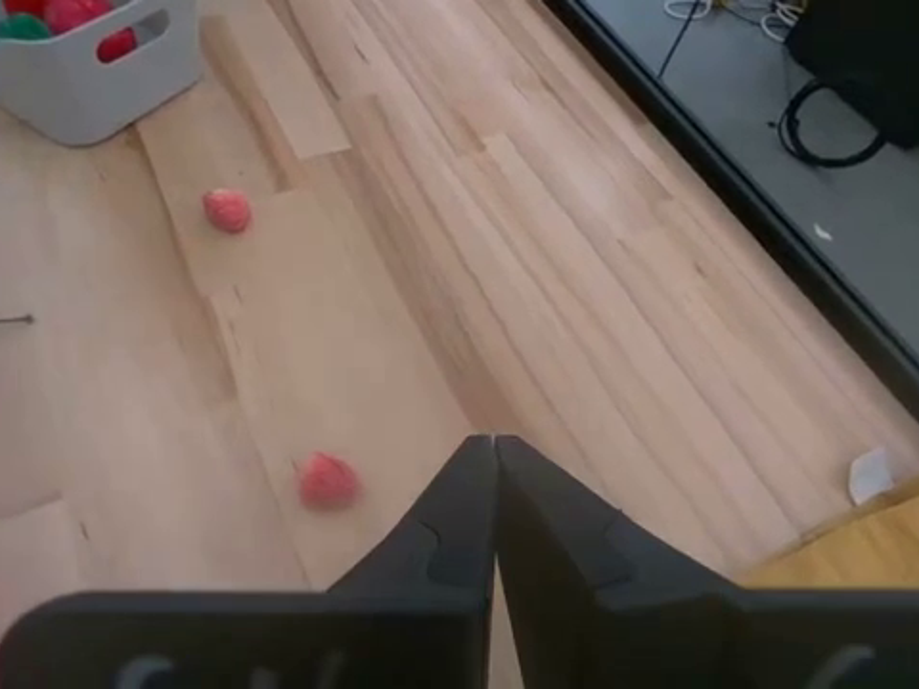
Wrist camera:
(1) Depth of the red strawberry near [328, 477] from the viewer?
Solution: 12.0 in
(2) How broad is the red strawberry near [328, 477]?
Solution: 1.2 in
